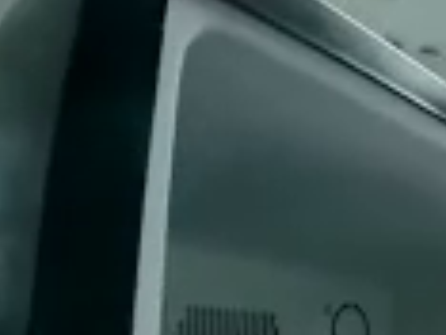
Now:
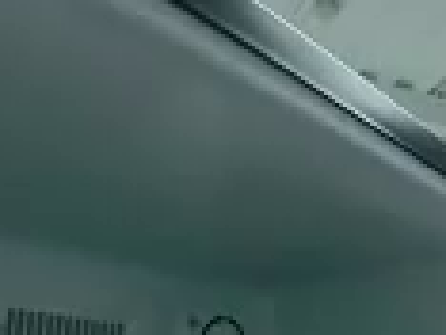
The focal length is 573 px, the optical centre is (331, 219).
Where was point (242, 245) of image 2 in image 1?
[377, 247]
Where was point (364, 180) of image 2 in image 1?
out of view
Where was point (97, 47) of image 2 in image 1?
[335, 129]
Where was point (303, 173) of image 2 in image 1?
out of view
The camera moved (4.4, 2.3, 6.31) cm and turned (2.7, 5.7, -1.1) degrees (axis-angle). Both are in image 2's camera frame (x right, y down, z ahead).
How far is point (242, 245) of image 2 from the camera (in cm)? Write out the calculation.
Match in image 1: (377, 247)
Lens distortion: small
Corrected for the turn = (377, 247) rotated by (-2.7, -5.7, 1.1) degrees = (319, 274)
Disparity in x = 319 - 242 = 77 px
Pixels from centre = 319 - 331 = -12 px
Depth = (focal length * move right - pixels from centre * move ahead) / disparity = (573 * 4.4 - (-12) * 6.31) / 77 = (2521.2 - (-75.72)) / 77 = 2596.92 / 77 = 33.7 cm
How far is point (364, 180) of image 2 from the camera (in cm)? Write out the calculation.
Match in image 1: out of view, so can't triangulate
Depth by eye: about 24.3 cm
